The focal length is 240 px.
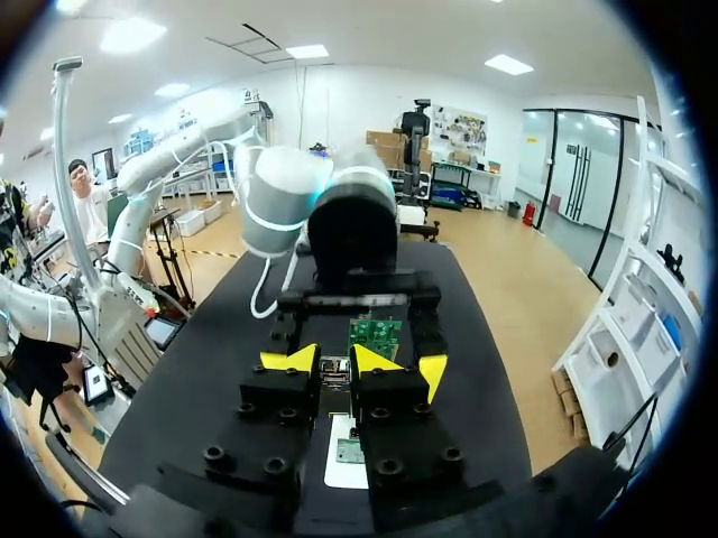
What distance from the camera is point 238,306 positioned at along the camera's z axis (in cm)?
50.5

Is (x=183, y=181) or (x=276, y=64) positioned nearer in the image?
(x=183, y=181)

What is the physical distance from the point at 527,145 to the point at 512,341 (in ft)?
13.255

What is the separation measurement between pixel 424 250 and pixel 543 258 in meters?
2.714

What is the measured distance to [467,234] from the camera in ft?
8.864

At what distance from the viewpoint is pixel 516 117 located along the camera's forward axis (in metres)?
2.931

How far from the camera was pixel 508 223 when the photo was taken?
10.400 feet

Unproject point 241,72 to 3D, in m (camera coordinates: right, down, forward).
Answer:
(-1.898, -3.517, 3.036)

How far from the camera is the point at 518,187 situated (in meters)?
3.648

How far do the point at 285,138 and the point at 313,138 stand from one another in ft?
1.669

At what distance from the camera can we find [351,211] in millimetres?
158

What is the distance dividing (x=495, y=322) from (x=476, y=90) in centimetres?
394.7

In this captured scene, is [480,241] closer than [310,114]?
Yes

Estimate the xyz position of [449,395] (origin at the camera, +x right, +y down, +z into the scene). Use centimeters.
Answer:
(17.6, 22.4, 32.2)

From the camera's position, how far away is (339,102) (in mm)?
3313

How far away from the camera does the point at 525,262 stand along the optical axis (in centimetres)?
214.5

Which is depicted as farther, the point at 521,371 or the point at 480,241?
the point at 480,241
